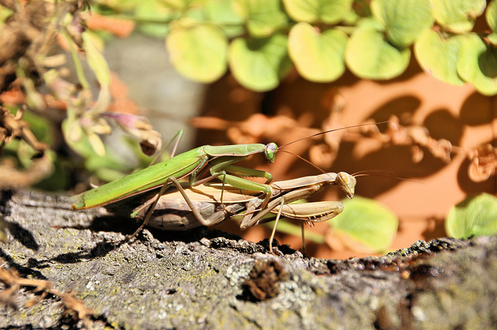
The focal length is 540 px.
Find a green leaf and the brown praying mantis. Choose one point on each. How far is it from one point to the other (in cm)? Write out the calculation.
Green leaf: pixel (374, 56), depth ≈ 18.2 cm
Brown praying mantis: pixel (247, 204), depth ≈ 16.4 cm
Difference in the image plane ≈ 6.5 cm
Depth difference = 18.2 − 16.4 = 1.8 cm
Distance = √(difference in the image plane² + depth difference²) = √(6.5² + 1.8²) = 6.7 cm
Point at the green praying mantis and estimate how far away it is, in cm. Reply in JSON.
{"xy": [190, 171], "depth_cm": 16.1}
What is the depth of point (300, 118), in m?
0.22
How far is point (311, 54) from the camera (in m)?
0.19
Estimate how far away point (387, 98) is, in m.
0.20
